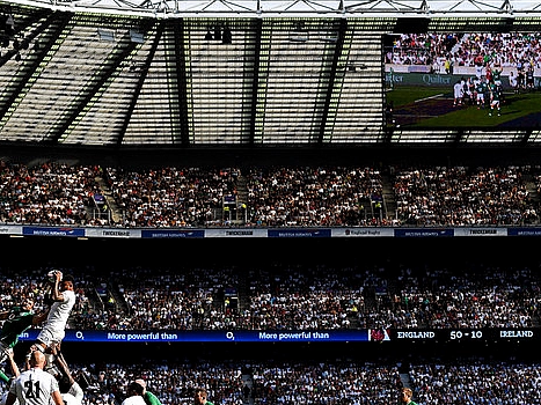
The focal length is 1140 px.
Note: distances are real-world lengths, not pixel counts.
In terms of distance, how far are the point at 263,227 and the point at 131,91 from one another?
10963 mm

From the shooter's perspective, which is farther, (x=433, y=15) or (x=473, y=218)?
(x=473, y=218)

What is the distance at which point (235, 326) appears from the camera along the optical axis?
6301 centimetres

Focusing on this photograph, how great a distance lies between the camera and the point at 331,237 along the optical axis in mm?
65418

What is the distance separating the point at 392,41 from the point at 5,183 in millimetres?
24521

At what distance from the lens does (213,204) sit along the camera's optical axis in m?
67.8

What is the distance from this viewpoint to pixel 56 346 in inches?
786

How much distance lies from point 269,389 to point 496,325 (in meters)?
13.1

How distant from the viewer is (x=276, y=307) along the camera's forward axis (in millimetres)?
64965

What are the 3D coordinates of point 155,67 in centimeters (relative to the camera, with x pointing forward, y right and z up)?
(5908, -596, 701)

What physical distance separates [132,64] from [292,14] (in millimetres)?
9154

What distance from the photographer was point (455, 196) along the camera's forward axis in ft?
226

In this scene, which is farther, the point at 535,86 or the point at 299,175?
the point at 299,175

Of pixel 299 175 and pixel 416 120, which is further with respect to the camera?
pixel 299 175

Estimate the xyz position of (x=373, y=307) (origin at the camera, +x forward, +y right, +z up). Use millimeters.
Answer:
(65564, 5918, -6025)

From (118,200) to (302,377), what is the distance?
15236 millimetres

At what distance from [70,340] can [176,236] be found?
8.34 m

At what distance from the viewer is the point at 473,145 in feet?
230

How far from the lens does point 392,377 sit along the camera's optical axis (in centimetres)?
6349

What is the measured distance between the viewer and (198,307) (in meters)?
64.8

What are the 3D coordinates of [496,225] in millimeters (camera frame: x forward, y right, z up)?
(65243, 12829, -1290)
